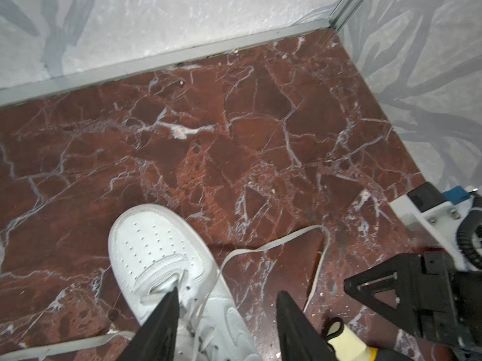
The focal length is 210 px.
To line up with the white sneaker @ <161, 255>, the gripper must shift left.
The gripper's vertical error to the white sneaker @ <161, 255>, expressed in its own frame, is 6.2 cm down.
